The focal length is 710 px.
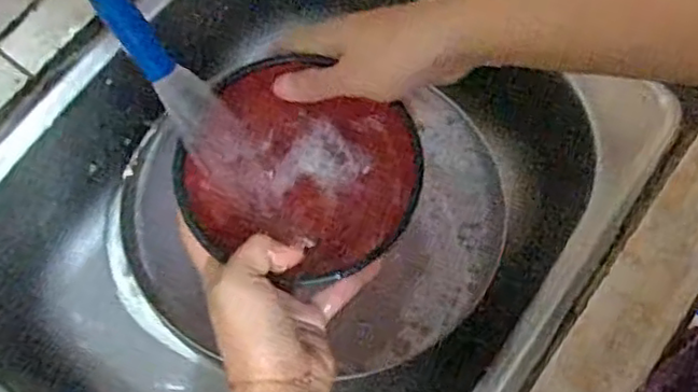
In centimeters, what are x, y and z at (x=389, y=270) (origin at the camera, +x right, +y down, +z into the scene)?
(3.0, 5.6, 53.4)

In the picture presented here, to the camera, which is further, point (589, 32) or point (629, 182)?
point (629, 182)

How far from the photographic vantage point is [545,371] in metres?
0.45

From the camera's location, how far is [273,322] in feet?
1.21

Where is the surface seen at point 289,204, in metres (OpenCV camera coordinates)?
(-0.038, 0.005, 0.446)

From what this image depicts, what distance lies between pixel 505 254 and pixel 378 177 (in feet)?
0.45

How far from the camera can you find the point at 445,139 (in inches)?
21.91

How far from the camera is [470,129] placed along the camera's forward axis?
0.55 meters

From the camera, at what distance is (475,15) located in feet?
1.24

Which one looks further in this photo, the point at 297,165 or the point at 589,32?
the point at 297,165

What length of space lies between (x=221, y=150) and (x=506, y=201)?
0.22 metres

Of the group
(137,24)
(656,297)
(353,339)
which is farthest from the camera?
(353,339)

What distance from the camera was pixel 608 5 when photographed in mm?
357

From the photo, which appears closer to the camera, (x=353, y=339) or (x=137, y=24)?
(x=137, y=24)

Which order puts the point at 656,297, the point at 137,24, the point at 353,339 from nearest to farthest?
the point at 137,24
the point at 656,297
the point at 353,339

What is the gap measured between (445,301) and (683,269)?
0.531 ft

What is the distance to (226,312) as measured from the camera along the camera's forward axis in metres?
0.36

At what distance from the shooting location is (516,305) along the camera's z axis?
51.5 cm

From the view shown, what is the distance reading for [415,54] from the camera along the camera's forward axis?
393 millimetres

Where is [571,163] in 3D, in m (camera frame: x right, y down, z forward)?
(0.163, -0.024, 0.521)

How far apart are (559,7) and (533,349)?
222 millimetres

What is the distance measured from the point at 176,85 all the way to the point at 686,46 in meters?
0.26

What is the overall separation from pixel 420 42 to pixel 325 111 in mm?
88
